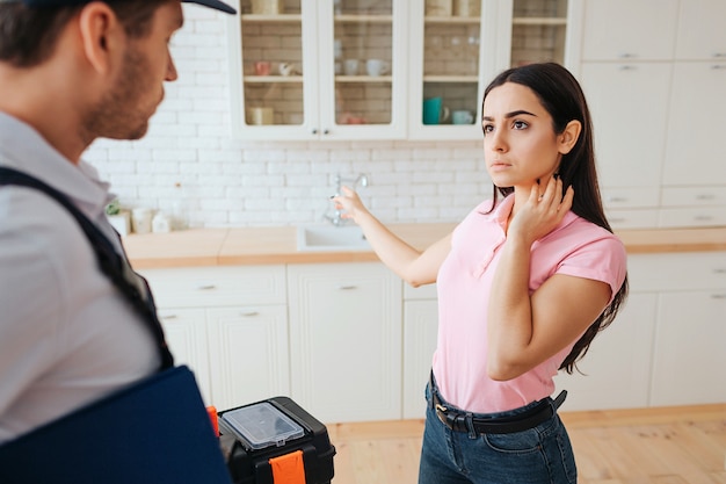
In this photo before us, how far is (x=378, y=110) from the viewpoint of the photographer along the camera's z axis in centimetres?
292

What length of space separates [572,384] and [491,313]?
2.00 meters

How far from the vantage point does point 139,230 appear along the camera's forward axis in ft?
9.93

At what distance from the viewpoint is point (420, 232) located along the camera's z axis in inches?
120

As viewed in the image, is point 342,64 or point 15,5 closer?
point 15,5

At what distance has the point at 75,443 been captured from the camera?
603 millimetres

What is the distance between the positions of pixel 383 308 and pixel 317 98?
1.02 meters

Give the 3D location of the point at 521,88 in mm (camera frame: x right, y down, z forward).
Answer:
(315, -305, 1208)

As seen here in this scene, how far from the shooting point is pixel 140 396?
2.10ft

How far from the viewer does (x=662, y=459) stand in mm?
2670

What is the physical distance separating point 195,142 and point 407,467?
1884mm

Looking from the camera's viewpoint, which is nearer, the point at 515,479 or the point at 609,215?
the point at 515,479

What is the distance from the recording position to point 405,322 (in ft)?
8.98

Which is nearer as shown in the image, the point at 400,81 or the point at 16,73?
the point at 16,73

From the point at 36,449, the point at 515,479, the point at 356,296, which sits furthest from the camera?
the point at 356,296

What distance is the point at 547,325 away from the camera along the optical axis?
3.70ft

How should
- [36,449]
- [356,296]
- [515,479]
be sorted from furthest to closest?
1. [356,296]
2. [515,479]
3. [36,449]

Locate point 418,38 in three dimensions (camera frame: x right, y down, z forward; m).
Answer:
(0.26, -0.94, 2.81)

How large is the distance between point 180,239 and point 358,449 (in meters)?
1.29

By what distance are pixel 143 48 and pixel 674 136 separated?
2979 mm

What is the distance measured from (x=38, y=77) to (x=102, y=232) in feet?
0.54

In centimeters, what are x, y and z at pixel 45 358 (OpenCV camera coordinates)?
(-28, 10, 54)

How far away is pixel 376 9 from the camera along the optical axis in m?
2.83
